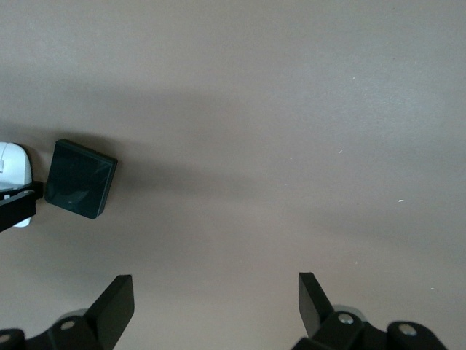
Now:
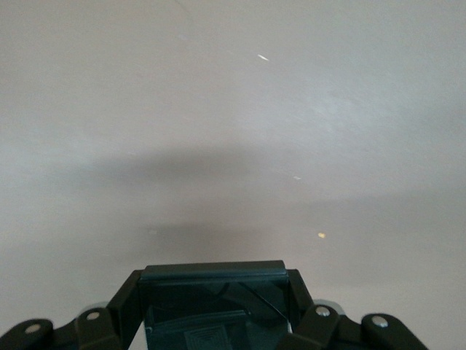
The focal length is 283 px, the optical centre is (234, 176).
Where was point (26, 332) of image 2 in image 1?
on the gripper
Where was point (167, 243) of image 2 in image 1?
[352, 164]
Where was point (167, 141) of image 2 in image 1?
[395, 77]
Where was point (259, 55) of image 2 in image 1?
out of view
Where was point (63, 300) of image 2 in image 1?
[240, 185]
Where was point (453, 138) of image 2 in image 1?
out of view
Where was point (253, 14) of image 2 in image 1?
out of view
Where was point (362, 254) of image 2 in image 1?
out of view
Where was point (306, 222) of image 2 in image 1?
out of view
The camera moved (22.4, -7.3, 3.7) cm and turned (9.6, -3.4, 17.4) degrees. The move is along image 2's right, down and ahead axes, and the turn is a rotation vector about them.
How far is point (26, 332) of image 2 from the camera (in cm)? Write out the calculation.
Same point in image 1: it moves with the camera, so can't triangulate
Estimated depth ≈ 9.7 cm
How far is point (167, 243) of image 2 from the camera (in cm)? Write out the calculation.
Same point in image 1: (352, 164)
Lens distortion: small
Corrected for the turn = (352, 164) rotated by (-9.6, 3.4, -17.4) degrees = (369, 173)
Parallax in x = 369 − 167 = 202 px
Pixels from centre = 369 − 234 = 135 px
Depth = (focal length × move right − pixels from centre × move ahead) / parallax = (283 × 22.4 − 135 × 3.7) / 202 = (6339.2 − 499.5) / 202 = 5839.7 / 202 = 28.9 cm
